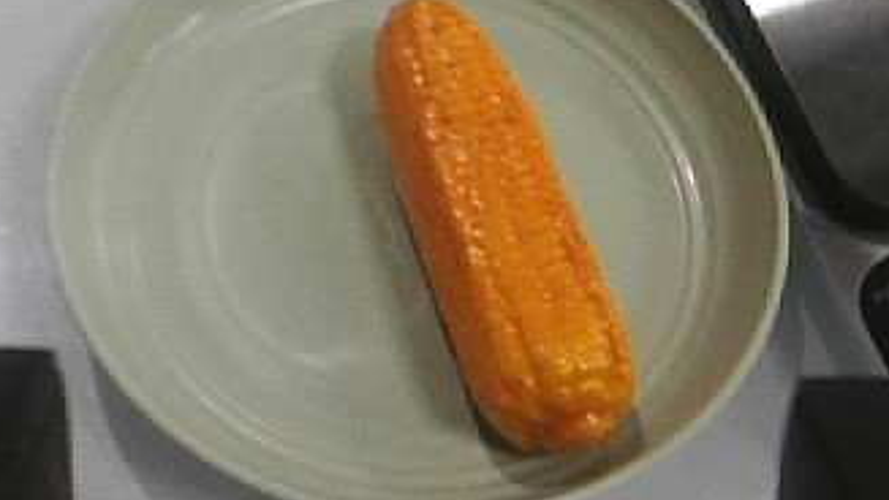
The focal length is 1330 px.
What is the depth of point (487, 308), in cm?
32.2
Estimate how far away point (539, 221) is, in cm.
33.4
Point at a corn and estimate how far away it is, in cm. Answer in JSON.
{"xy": [509, 267], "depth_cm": 32.5}
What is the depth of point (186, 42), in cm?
38.7
